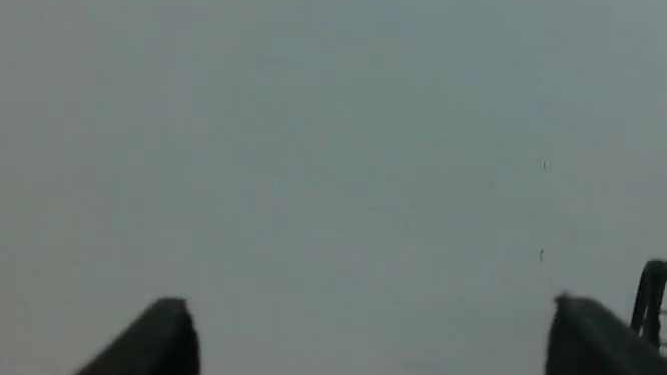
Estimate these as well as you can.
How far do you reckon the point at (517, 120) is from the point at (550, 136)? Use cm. Just about 1.7 centimetres.
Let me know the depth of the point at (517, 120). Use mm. The depth is 416 millimetres.
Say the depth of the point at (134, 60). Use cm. Close to 44.6 centimetres.
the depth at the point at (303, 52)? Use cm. It's roughly 42.6 centimetres from the lens.
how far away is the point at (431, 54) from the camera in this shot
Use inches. The depth is 16.3 inches.
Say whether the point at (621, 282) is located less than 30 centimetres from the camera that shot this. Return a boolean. False
